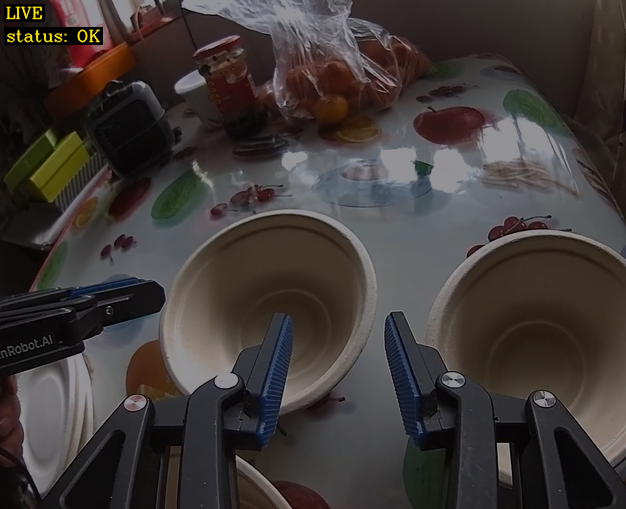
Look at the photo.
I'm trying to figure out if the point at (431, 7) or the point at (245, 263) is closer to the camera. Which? point at (245, 263)
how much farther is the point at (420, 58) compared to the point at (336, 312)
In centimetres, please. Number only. 16.6
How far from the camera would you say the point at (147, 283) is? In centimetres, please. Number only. 15.8
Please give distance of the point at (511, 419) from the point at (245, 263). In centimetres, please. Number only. 18.3
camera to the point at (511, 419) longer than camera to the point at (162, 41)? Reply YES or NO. NO.
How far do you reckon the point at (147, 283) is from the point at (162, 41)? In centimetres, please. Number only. 71.3
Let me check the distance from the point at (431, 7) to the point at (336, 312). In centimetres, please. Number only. 52.8
